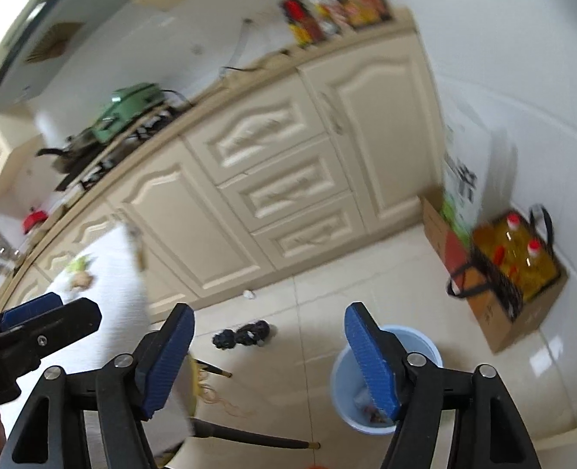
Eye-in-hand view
From the viewpoint of this photo, the pale tiled floor at (x=360, y=290) is 38 in away.
The range from the camera to the small white scrap at (x=248, y=295) is 47 in.
The camera sees the point at (x=439, y=161) at a depth of 34 in.
From the lens, the point at (x=242, y=413) is about 30 in away.
From the viewpoint of this photo, the point at (x=419, y=204) is 39 in away.
The picture puts the point at (x=245, y=394) at a depth of 33 in.
A straight line from the small white scrap at (x=248, y=295) to the point at (x=242, y=413) would be 21 in long.
The point at (x=493, y=207) lies at roughly 22 in from the camera.
